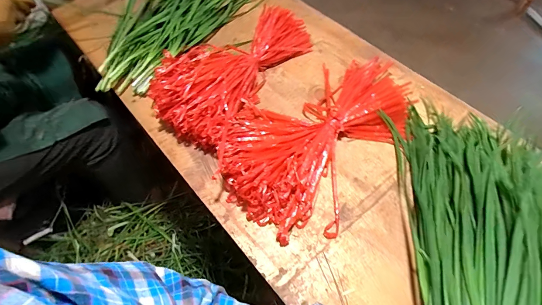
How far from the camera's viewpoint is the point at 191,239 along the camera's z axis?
2.985 ft

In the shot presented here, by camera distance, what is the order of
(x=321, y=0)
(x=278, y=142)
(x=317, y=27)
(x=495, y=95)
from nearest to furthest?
(x=278, y=142) → (x=317, y=27) → (x=495, y=95) → (x=321, y=0)

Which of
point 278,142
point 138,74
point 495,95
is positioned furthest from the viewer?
point 495,95

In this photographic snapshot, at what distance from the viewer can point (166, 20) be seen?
24.46 inches

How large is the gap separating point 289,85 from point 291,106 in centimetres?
4.7

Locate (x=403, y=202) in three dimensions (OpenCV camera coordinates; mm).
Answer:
(194, 74, 438)

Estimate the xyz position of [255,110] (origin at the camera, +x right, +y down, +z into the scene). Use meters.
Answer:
(-0.026, -0.071, 0.513)

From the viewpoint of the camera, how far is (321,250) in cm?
41.2

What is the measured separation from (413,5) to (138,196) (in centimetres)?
183.4

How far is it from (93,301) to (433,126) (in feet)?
1.676

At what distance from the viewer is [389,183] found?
457 mm

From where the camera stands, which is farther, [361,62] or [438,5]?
[438,5]

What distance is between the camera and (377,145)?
0.493m

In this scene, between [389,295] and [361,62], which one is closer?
[389,295]

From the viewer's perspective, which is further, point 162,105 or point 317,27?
point 317,27

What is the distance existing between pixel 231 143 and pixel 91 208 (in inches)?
28.91

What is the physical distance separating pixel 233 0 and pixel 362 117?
42.7 cm

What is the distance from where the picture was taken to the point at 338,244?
0.414 metres

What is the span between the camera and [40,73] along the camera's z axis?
0.825 metres

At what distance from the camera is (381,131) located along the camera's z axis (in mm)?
497

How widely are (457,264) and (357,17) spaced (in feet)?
4.951

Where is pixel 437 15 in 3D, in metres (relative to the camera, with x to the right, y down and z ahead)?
(0.994, -0.812, 1.788)

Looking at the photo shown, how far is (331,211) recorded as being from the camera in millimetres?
439
